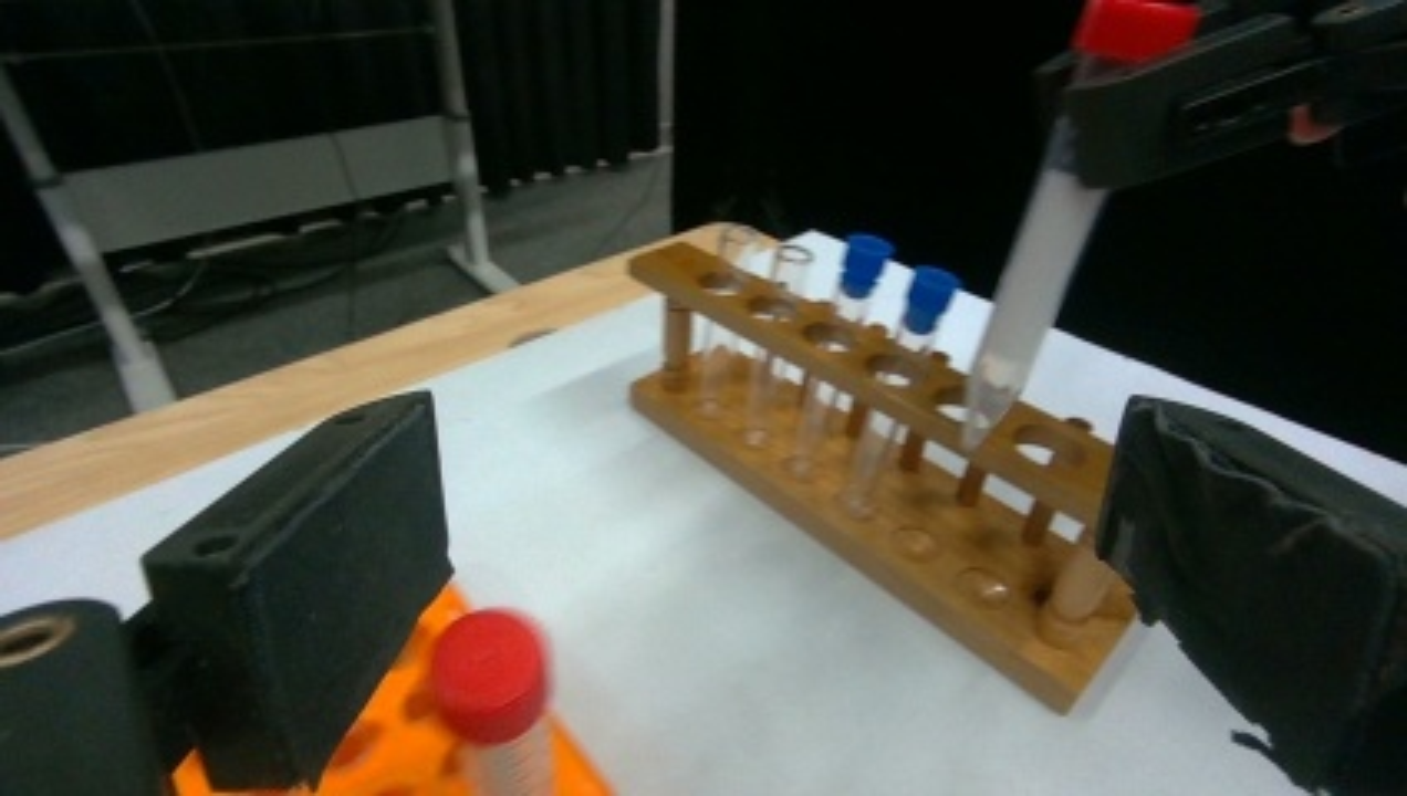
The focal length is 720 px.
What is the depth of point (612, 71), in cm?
236.7
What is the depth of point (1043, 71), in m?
0.172
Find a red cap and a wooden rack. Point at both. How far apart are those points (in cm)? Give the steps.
Red cap: at (489, 655), depth ≈ 12.3 cm
Wooden rack: at (963, 555), depth ≈ 28.8 cm
Gap across the image ≈ 14.2 cm
Depth gap = 28.8 - 12.3 = 16.5 cm
Total distance = sqrt(gap across the image^2 + depth gap^2) = sqrt(14.2^2 + 16.5^2) = 21.8 cm
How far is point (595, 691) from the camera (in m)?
0.249
